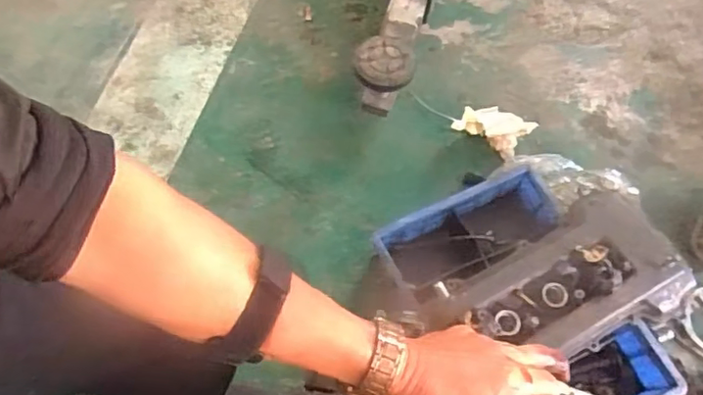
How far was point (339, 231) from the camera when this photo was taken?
1.06 metres

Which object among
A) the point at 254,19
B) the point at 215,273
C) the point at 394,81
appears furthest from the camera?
the point at 254,19

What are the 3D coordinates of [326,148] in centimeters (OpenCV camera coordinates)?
(-5.1, -10.0, 117.9)

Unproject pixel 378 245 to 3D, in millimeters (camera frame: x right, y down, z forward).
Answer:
(45, 81, 973)

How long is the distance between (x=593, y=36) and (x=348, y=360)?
47.21 inches

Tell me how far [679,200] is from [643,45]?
15.42 inches

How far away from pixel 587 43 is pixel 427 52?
0.37 m

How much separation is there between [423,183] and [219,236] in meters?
0.83

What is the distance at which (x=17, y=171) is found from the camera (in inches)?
9.90

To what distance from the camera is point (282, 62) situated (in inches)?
49.70

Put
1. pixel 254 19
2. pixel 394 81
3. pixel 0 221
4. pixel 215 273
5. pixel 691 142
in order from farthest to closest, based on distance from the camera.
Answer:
pixel 254 19 > pixel 691 142 > pixel 394 81 > pixel 215 273 > pixel 0 221

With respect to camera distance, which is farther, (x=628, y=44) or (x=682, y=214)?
(x=628, y=44)

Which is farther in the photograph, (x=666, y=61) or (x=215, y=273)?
(x=666, y=61)

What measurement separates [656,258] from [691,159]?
407mm

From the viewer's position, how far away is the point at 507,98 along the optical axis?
1.24 metres

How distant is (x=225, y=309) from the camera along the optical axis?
1.075ft

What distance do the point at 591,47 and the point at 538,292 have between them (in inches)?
27.69

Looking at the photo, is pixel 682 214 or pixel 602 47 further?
pixel 602 47

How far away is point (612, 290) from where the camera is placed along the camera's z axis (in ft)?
2.76

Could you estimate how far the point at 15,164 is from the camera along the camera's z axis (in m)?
0.25

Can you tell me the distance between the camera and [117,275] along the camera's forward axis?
0.30 m

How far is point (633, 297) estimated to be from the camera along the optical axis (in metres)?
0.84

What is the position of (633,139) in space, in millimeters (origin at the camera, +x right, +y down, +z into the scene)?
(580, -118, 1190)
